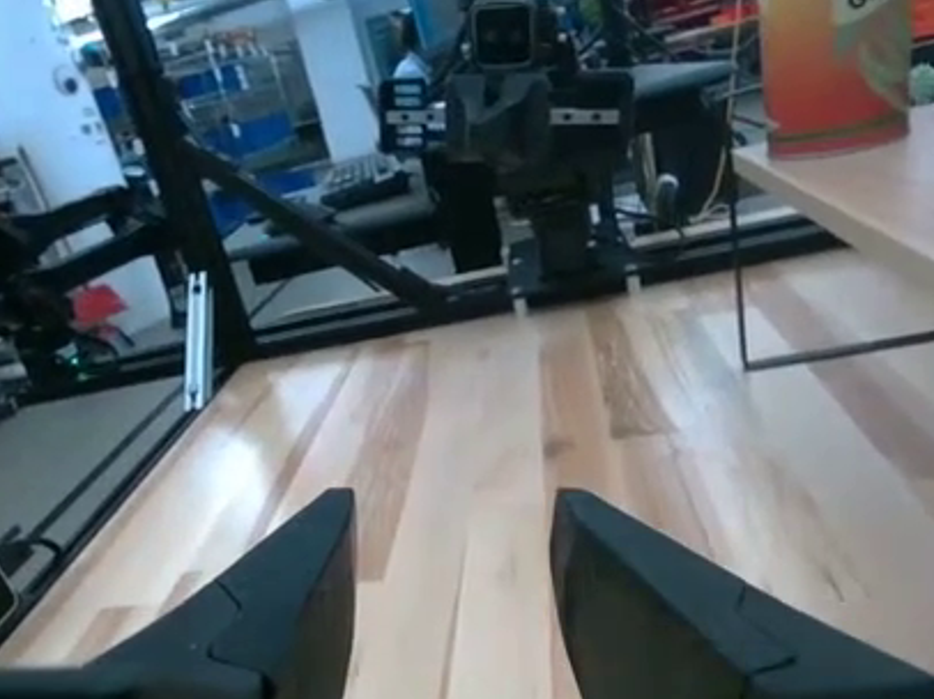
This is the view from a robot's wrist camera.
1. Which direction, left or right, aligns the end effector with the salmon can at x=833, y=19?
Right.
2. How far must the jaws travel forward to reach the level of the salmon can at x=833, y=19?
0.301 m.
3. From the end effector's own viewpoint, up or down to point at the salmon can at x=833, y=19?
Up.
